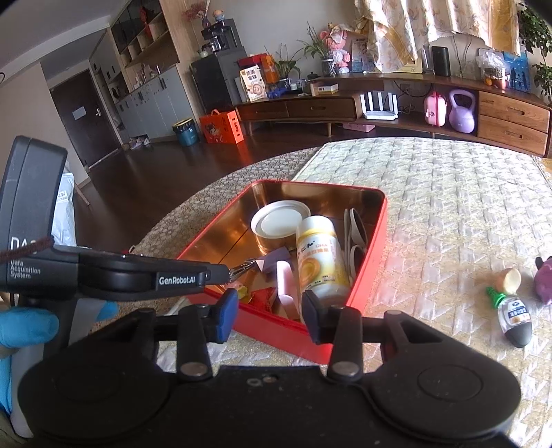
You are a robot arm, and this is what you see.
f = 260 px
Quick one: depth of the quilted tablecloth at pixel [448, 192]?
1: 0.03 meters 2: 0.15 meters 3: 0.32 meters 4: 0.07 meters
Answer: 3: 0.32 meters
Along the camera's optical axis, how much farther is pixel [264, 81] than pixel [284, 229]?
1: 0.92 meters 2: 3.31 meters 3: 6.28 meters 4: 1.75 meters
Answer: 4: 1.75 meters
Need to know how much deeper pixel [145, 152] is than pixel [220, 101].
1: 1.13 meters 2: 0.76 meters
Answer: 1: 1.13 meters
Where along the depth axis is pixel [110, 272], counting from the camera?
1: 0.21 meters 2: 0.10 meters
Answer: 2: 0.10 meters
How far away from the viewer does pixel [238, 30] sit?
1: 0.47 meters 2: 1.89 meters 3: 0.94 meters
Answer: 2: 1.89 meters
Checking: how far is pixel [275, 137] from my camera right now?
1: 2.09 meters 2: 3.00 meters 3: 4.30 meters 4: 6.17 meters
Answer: 1: 2.09 meters
